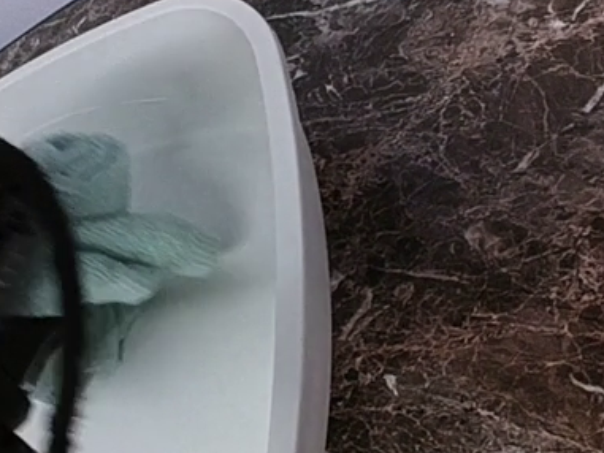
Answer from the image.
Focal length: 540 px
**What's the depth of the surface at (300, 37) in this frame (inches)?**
Maybe 11.0 inches.

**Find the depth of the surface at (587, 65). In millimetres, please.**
It's roughly 206 millimetres from the lens.

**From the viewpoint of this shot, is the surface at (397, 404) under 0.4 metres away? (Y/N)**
Y.

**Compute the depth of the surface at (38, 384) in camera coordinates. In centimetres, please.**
The camera is 17.7 centimetres from the surface at (38, 384).

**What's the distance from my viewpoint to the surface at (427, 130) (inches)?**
9.1 inches or so.

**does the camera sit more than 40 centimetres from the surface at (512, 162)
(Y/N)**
N.

